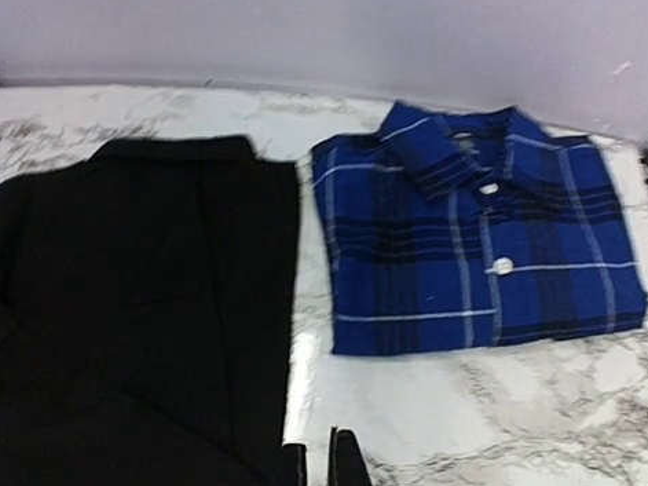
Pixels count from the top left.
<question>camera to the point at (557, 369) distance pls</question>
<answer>about 0.351m</answer>
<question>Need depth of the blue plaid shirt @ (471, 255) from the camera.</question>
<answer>about 0.359m</answer>
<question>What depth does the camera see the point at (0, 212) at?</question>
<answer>about 0.385m</answer>
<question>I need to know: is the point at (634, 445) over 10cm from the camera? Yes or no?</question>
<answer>yes</answer>
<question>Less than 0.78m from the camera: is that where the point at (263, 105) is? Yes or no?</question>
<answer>yes</answer>
